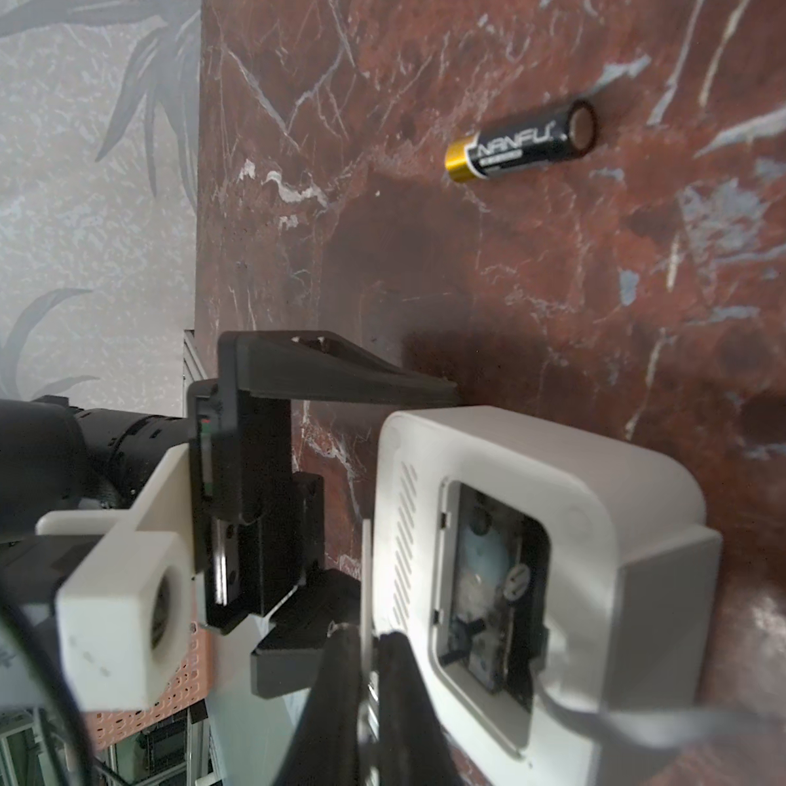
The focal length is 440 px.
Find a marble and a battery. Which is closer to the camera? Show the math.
Marble: at (731, 293), depth ≈ 9.9 cm
Battery: at (547, 135), depth ≈ 12.1 cm
Compare the depths: 9.9 < 12.1
Answer: marble
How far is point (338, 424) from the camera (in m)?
0.268
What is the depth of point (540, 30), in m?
0.136
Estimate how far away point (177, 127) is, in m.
0.584
